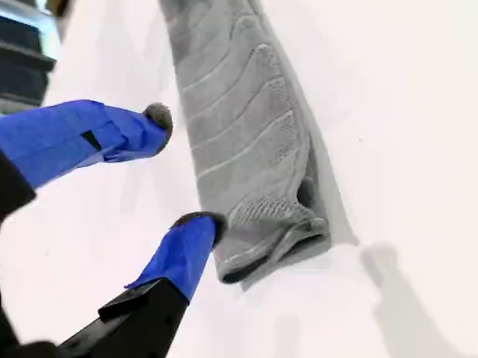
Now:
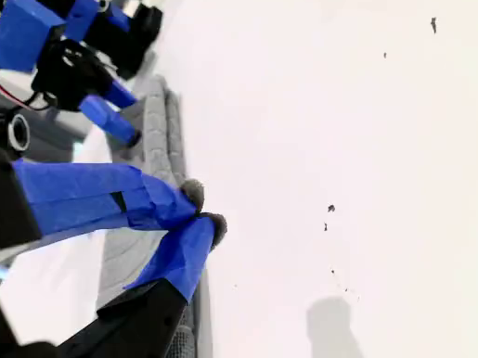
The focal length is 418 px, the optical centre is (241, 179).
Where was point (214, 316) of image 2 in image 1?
[339, 167]
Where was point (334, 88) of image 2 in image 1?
out of view
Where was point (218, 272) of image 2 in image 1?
[337, 124]
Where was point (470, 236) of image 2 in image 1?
out of view
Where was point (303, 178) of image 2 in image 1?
[450, 23]
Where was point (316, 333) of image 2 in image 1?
[476, 183]
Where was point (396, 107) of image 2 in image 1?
out of view
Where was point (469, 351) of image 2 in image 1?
out of view
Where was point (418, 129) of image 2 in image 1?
out of view
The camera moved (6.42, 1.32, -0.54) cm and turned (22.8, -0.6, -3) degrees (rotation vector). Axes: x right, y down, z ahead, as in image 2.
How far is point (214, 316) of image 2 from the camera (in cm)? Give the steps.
In image 1: (339, 167)
Lens distortion: small
Corrected for the turn = (339, 167) rotated by (-22.8, 0.6, 3) degrees = (347, 347)
Disparity in x = 347 - 214 = 133 px
Pixels from centre = 347 - 241 = 106 px
Depth = (focal length · move right - pixels from centre · move ahead) / disparity = (418 · 6.42 - 106 · (-0.54)) / 133 = (2683.56 - (-57.24)) / 133 = 2740.8 / 133 = 20.6 cm
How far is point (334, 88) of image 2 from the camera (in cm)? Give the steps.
In image 1: out of view, so can't triangulate
Depth by eye ≈ 20.6 cm
